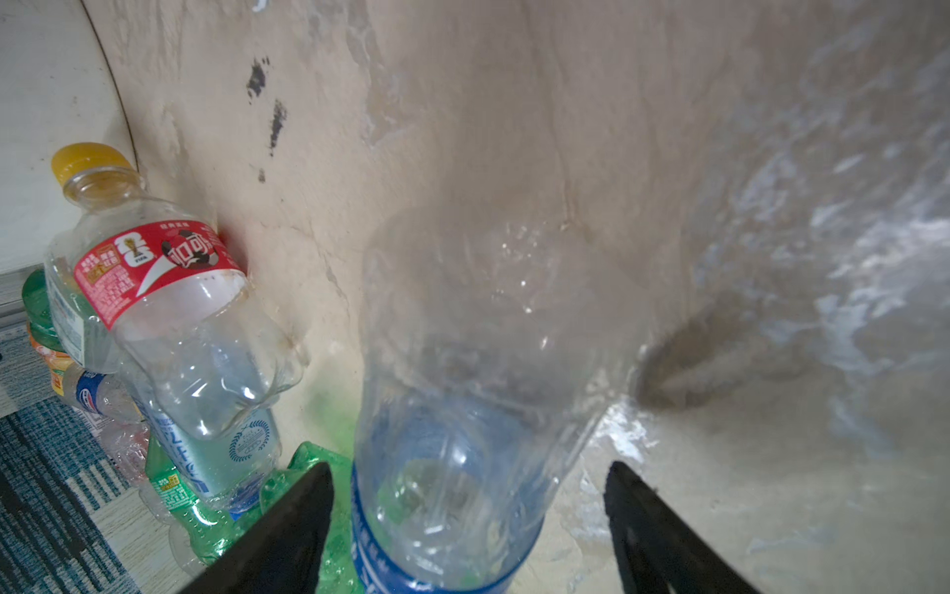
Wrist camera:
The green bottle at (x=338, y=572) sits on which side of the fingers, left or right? Easy: left.
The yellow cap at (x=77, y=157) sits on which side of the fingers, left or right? Easy: left.
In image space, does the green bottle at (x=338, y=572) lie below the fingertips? Yes.
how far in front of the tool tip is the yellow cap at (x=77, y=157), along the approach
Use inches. 4.8 in.
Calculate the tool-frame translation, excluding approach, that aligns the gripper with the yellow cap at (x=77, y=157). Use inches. It's 7.8 in to the left and 2.7 in up.
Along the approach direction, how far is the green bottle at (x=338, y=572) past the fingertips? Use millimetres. 25 mm more.
